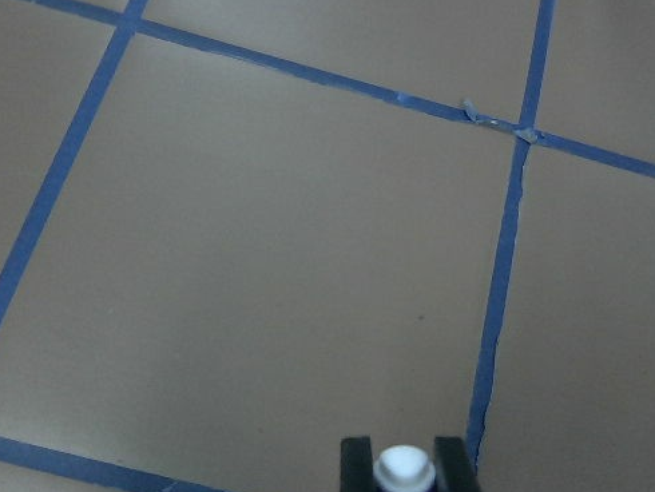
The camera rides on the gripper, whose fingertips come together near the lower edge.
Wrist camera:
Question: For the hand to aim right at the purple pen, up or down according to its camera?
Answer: Up.

